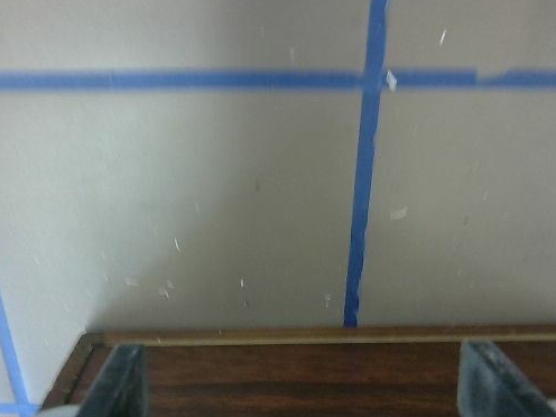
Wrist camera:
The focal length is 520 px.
* **relative depth pixel (126, 212) wrt pixel (280, 14):** 0.047 m
* **pixel (474, 300) camera range:** 0.333 m
* **camera range to pixel (248, 415):** 0.278 m
* **depth reading for pixel (290, 270):** 0.325 m
* **range to pixel (80, 163):** 0.298 m
